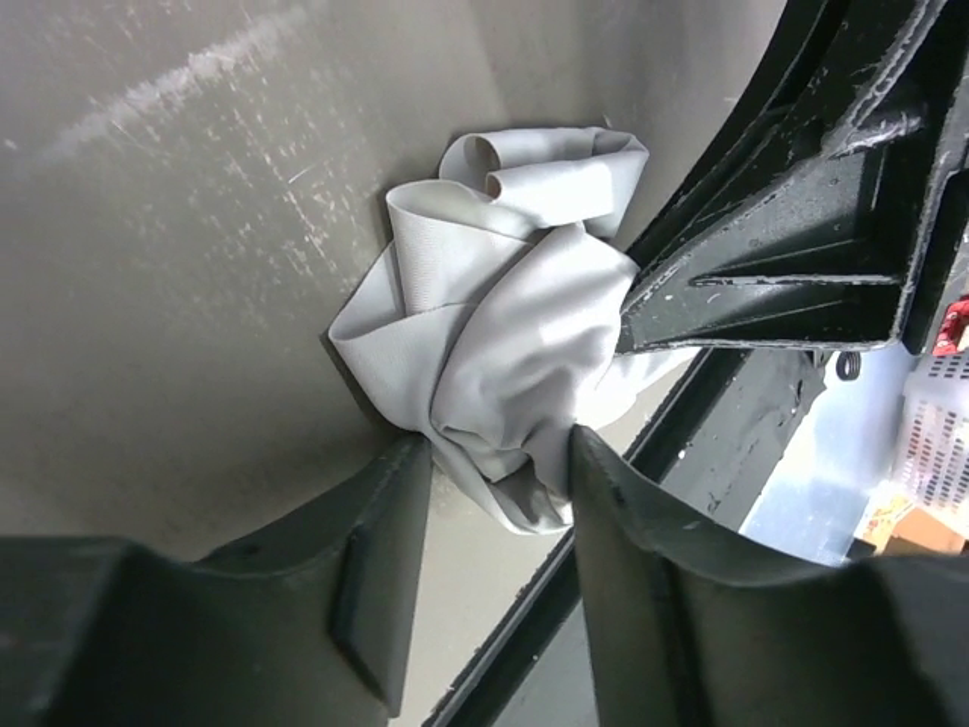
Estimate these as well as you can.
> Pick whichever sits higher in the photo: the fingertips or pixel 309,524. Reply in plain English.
The fingertips are higher in the photo.
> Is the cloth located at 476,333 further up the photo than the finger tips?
Yep.
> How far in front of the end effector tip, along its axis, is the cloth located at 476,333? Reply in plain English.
The remaining forward travel before the fingers are even with the cloth located at 476,333 is 0.012 meters.
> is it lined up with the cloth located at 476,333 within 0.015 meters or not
Nope.
